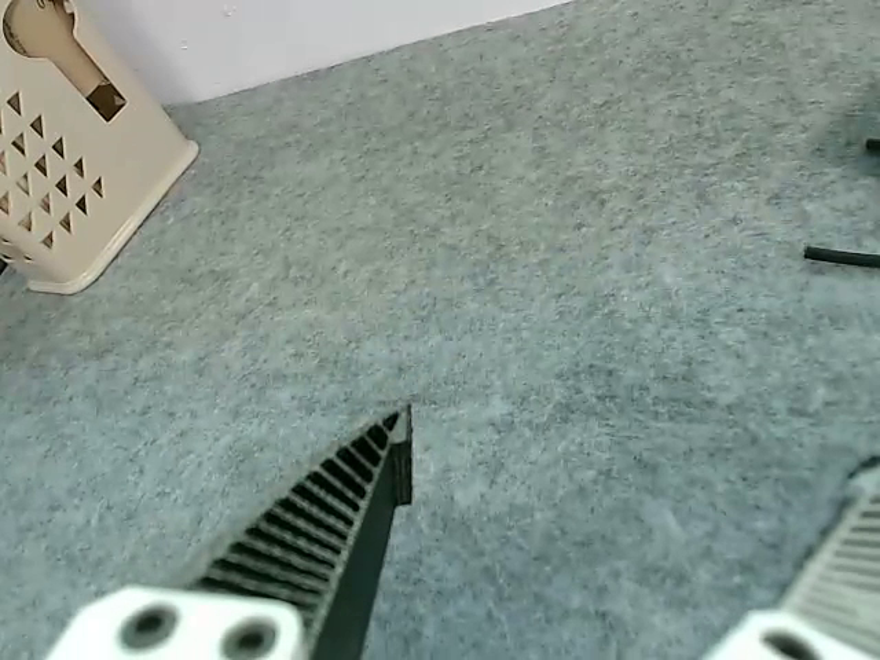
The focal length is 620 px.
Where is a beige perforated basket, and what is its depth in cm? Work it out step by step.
Position in the image: (70, 139)
Endpoints: (99, 35), (99, 275)
Apparent span = 275 - 35 = 240 px
Real span ≈ 14.5 cm
Distance from the camera = focal length × real span / apparent span = 620 × 14.5 / 240 = 37.5 cm
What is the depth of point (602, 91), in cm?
31.0
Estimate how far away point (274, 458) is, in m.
0.24
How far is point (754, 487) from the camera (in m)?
0.17
